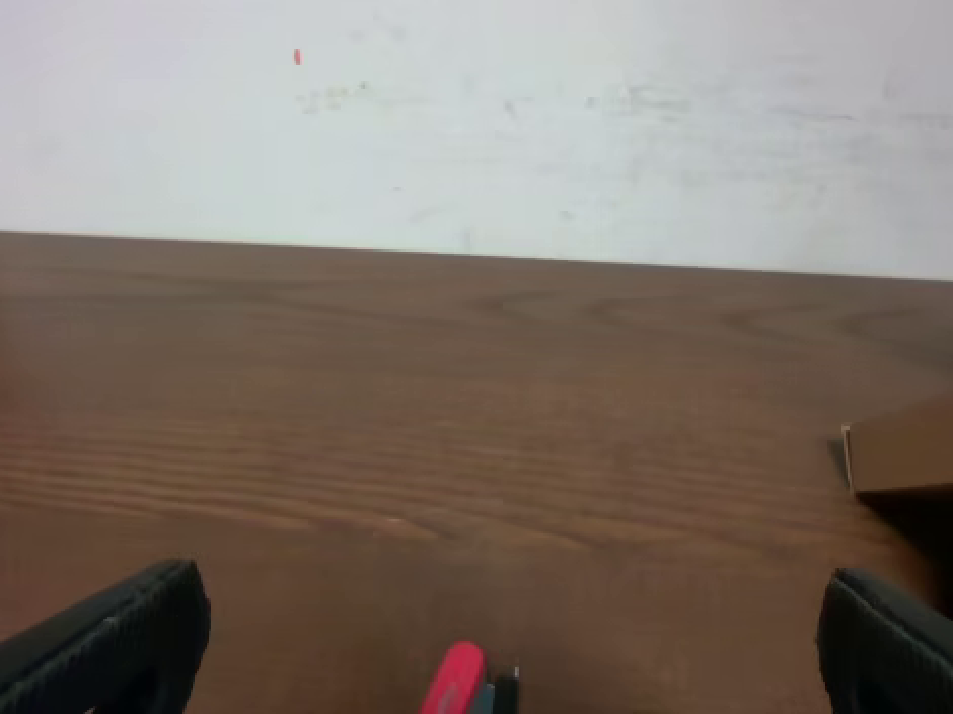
The forward distance from the fingertips along the gripper's pointing direction to the box at column 951, row 449 is 170 millimeters.
Compared with the jaws, the box at column 951, row 449 is off to the right.
